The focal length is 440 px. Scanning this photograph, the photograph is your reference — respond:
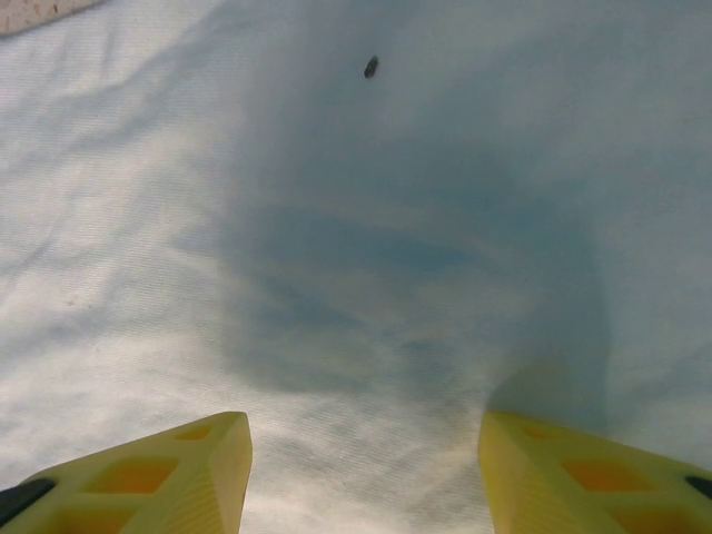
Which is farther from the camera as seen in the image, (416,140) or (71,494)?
(416,140)

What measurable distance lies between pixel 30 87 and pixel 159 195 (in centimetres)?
4.7

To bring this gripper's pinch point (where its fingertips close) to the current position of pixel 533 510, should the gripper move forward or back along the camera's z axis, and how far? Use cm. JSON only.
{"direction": "back", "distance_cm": 2.6}

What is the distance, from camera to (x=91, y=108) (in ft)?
0.356

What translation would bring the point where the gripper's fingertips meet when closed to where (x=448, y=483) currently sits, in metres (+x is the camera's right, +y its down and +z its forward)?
(0.019, 0.014, 0.005)

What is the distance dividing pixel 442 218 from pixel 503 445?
0.045m

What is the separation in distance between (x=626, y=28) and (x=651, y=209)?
0.032m

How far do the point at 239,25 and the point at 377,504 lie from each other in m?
0.115

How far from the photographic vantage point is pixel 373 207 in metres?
0.092

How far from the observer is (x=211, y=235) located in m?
0.105

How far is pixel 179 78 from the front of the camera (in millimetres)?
100

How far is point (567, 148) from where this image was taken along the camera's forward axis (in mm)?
80

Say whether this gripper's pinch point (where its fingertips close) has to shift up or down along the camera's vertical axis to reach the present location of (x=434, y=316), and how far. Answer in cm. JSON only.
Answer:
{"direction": "up", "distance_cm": 2.5}

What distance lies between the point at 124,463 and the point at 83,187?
0.076m

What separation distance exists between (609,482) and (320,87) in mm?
90

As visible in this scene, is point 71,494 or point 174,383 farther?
point 174,383

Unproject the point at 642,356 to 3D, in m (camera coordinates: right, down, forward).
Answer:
(0.055, 0.016, 0.083)

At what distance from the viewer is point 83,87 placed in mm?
108

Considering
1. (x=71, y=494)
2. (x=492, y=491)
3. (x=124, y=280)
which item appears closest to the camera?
(x=71, y=494)

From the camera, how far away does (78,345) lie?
123 millimetres

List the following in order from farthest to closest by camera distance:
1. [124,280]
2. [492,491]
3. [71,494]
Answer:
1. [124,280]
2. [492,491]
3. [71,494]

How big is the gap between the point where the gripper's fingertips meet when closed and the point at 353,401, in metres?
0.010

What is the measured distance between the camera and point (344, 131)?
3.60 inches

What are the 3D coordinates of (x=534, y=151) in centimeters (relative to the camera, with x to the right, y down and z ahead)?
(3.3, -2.3, 8.2)

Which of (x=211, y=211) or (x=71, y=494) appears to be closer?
(x=71, y=494)

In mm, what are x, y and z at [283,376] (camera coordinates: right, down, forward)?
(-18, 26, 106)

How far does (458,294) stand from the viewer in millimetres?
90
